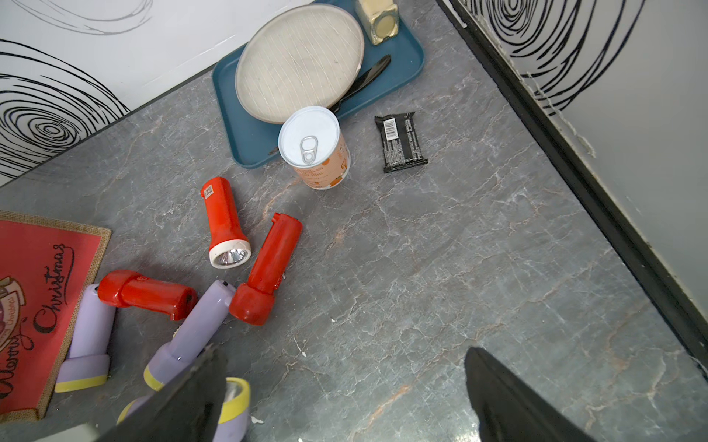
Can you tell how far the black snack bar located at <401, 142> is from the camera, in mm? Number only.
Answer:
310
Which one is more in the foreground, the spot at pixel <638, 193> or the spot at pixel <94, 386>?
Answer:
spot at pixel <638, 193>
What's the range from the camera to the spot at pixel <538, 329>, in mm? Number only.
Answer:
240
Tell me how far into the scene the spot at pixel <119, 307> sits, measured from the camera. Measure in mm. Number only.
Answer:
361
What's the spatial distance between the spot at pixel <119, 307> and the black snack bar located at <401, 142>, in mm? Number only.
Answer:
455
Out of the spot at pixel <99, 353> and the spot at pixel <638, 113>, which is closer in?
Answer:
spot at pixel <638, 113>
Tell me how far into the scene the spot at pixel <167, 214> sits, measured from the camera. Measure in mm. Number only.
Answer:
385
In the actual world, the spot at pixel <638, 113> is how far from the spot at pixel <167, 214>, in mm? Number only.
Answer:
583
